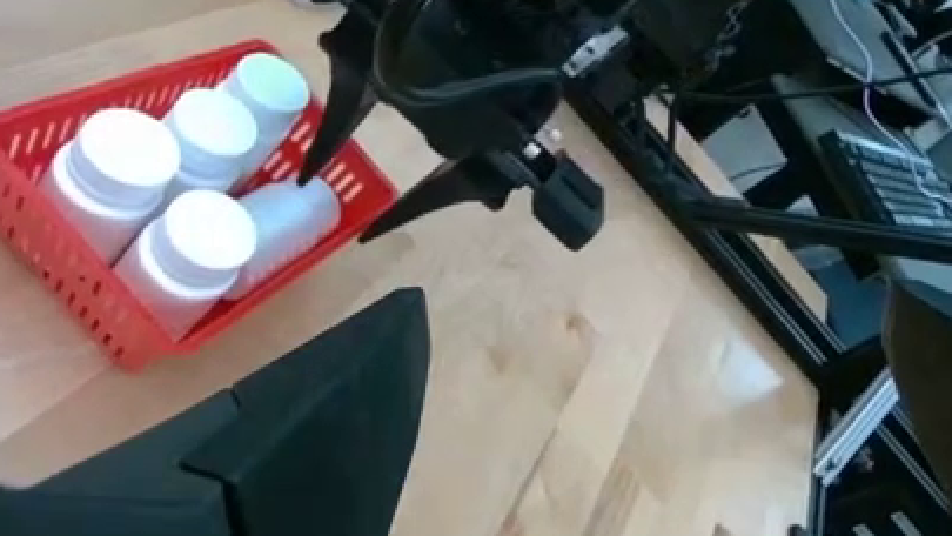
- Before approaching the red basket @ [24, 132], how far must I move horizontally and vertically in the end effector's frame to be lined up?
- 22.5cm left, 2.8cm down.
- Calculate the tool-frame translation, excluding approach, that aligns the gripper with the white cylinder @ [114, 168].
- 18.8cm left, 4.0cm down.
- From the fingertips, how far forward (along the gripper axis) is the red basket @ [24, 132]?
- About 18.0cm.
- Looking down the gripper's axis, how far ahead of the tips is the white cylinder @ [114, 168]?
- About 17.2cm.
